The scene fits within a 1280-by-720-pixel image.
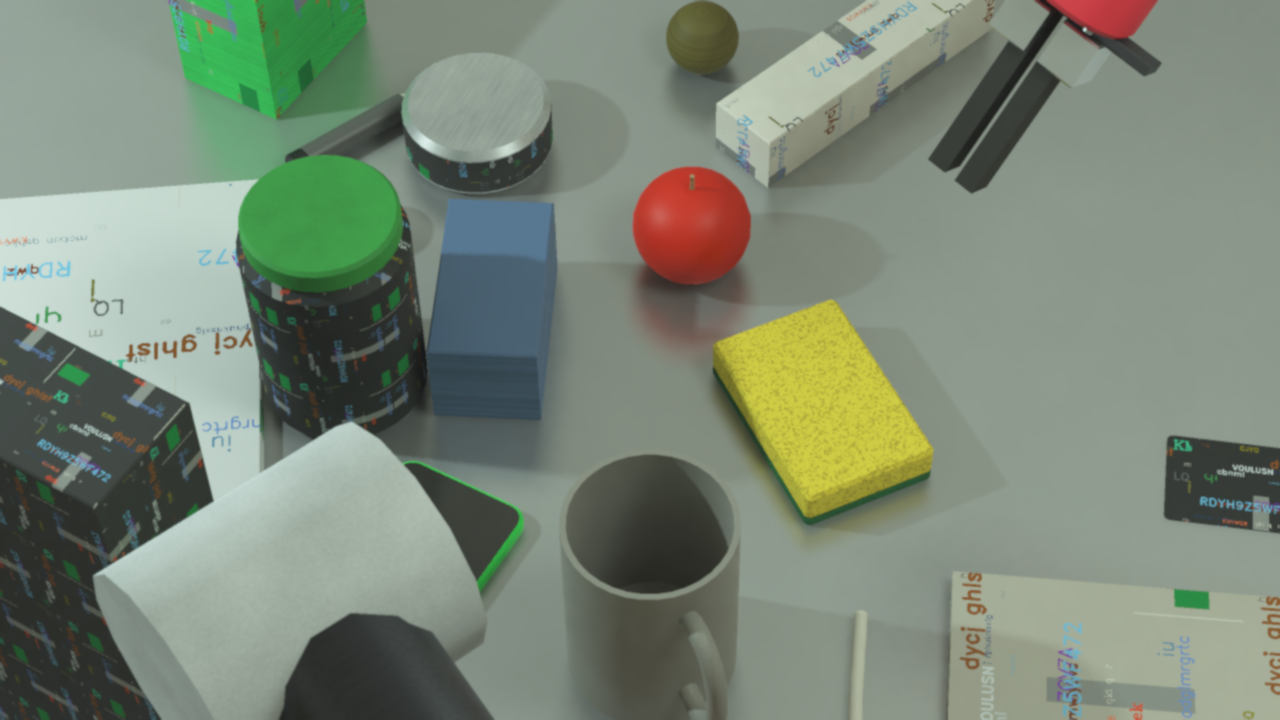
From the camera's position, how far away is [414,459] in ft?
4.447

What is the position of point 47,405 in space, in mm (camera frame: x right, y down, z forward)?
(-235, 18, 1027)

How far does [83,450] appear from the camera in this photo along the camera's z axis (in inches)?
39.88

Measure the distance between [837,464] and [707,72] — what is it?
0.980 feet

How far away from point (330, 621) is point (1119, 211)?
0.918 metres

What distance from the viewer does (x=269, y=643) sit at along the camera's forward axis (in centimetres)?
61.1

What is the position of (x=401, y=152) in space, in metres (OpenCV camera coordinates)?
(-0.137, -0.120, 1.490)

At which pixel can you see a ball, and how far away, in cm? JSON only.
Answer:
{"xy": [702, 37], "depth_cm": 149.3}

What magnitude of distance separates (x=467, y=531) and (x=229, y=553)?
2.294ft

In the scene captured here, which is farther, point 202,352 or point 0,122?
point 0,122

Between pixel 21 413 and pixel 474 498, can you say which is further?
pixel 474 498

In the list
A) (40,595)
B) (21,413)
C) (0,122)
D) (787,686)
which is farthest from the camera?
(0,122)

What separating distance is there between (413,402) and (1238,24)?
0.557m

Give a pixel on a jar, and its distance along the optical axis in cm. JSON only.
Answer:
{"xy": [332, 295], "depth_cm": 126.9}

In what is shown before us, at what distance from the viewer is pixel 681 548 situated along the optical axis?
1273 mm

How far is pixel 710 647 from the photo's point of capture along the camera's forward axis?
3.840ft

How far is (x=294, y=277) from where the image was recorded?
125.8 centimetres

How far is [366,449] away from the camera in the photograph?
638mm

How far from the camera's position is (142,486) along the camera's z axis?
1022 millimetres
